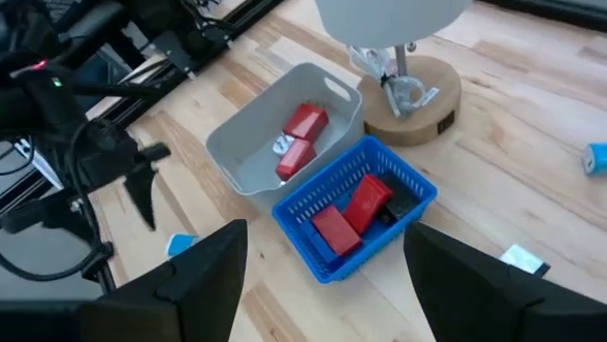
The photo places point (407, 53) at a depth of 55 centimetres.
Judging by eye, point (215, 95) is 66 centimetres from the camera.
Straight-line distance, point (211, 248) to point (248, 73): 63 centimetres.
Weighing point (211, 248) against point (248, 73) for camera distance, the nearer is point (211, 248).
